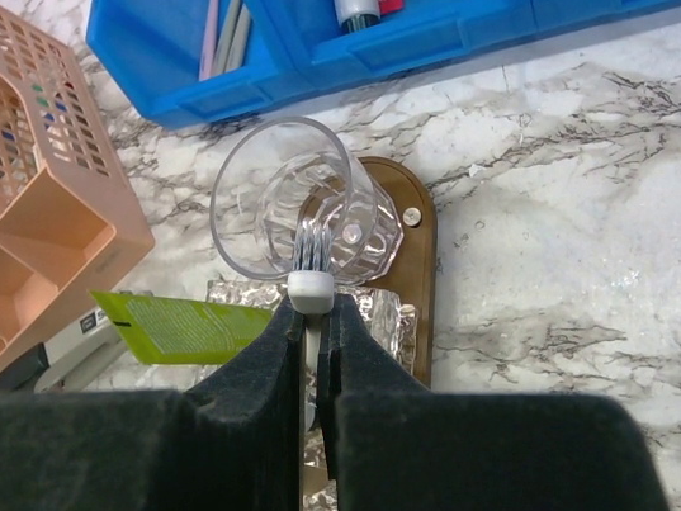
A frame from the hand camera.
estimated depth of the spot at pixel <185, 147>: 45.5 cm
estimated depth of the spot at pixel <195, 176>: 44.1 cm
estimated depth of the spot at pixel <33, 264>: 43.0 cm
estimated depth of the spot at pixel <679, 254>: 25.8 cm
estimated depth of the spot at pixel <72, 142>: 45.6 cm
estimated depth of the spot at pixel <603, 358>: 26.6 cm
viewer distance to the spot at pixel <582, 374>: 26.9 cm
